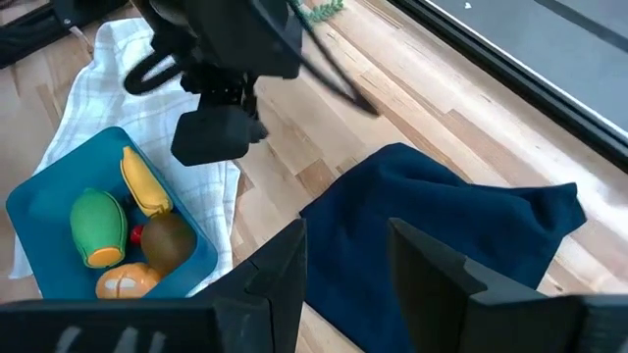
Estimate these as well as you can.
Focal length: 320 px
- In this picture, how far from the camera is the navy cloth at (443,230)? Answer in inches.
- Its depth is about 12.3 in.
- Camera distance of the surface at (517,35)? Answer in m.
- It's 1.554 m away.
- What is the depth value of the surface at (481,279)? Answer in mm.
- Close to 64 mm.
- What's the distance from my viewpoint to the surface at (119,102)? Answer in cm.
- The surface at (119,102) sits about 44.7 cm away.
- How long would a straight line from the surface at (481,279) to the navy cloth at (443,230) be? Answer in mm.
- Just about 265 mm.
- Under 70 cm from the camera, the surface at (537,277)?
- Yep
